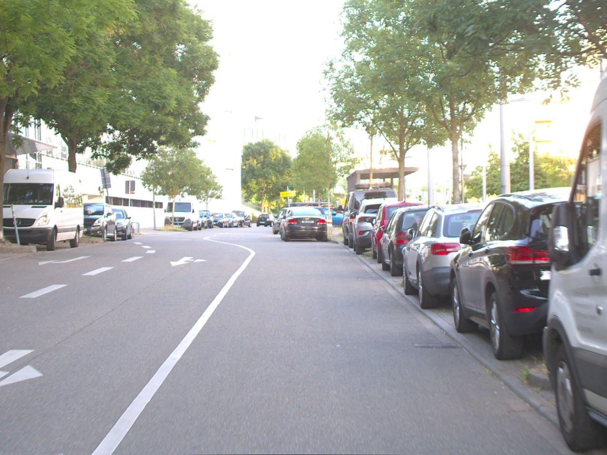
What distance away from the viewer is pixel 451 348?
14.1 meters

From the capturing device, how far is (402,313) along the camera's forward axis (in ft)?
59.9

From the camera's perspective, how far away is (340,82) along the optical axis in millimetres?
35599

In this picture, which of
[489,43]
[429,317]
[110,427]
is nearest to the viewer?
[110,427]

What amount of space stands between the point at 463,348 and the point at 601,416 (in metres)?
6.48

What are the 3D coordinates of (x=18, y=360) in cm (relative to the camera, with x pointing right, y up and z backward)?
(-277, -129, -1263)

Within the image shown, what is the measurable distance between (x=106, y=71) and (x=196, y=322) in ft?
56.6

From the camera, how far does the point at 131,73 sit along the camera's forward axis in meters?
37.0

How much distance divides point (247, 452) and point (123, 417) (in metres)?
1.78

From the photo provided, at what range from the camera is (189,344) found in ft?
46.9

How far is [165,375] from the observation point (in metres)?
11.7

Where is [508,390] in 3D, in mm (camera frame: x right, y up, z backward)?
(1733, -1372, -11009)

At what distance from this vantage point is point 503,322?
12.5 meters

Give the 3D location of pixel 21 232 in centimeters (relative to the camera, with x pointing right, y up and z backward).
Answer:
(-846, -15, -3889)

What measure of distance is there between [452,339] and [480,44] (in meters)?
5.42

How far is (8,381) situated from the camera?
11.2 meters

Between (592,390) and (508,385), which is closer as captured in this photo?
(592,390)

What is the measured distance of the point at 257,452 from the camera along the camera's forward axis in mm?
8070

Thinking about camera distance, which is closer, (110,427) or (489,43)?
(110,427)

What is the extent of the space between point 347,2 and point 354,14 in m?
0.40

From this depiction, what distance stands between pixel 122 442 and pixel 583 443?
2.95m

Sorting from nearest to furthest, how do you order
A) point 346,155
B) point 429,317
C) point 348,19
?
point 429,317 < point 348,19 < point 346,155
